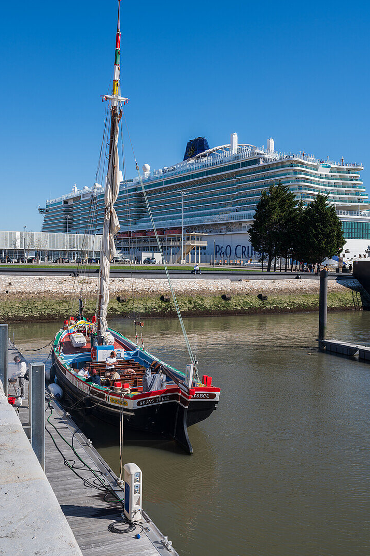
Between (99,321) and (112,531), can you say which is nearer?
(112,531)

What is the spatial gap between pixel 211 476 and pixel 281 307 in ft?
106

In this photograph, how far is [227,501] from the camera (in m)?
8.60

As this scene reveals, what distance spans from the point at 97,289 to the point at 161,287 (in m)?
5.15

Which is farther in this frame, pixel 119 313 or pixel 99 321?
pixel 119 313

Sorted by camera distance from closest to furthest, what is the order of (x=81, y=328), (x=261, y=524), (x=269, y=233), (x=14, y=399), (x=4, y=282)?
(x=261, y=524), (x=14, y=399), (x=81, y=328), (x=4, y=282), (x=269, y=233)

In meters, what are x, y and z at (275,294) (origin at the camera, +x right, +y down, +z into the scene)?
(8.26, 1.51, 41.90)

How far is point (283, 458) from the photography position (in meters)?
10.4

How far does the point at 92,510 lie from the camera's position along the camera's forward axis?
22.2ft

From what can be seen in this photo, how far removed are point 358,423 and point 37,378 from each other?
32.9 ft

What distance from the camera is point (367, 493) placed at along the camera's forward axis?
29.2ft

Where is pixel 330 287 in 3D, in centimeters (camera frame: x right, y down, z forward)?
(1451, 93, 4588)

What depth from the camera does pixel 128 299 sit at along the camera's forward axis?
117 ft

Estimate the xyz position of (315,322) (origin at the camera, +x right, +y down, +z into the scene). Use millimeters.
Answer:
(9839, 3351, 34696)

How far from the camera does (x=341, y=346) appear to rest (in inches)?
885

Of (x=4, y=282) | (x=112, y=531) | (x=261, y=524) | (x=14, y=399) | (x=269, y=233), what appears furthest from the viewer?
(x=269, y=233)

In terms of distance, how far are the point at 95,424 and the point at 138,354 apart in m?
3.29

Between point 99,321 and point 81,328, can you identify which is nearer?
point 99,321

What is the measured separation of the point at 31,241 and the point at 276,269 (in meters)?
38.5

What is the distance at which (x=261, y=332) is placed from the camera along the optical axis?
28919mm

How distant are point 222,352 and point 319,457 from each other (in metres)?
11.7

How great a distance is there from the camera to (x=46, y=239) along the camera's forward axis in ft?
248

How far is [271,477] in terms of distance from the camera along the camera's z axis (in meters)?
9.52
